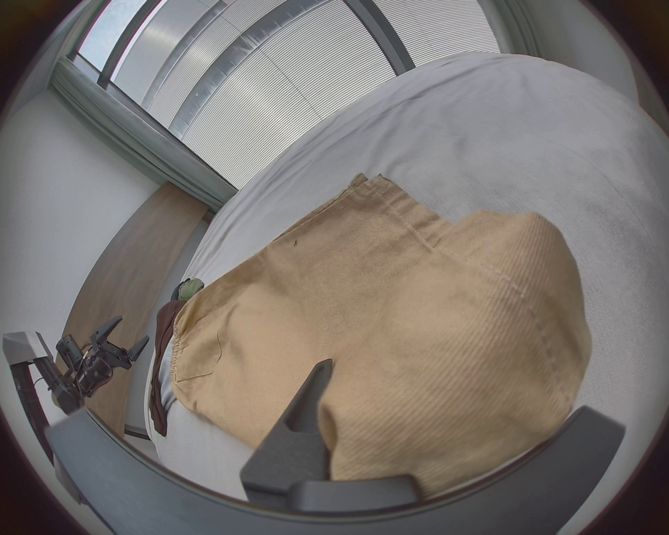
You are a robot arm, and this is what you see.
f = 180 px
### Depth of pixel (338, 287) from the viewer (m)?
I'd say 0.137 m.

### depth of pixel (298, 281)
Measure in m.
0.168 m or so.

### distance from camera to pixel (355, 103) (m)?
Pixel (355, 103) sits about 0.652 m away.

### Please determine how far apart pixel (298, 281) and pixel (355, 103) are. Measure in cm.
92.0 cm

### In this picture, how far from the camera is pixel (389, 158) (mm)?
Roughly 222 mm.

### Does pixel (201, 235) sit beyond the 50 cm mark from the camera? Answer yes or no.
yes

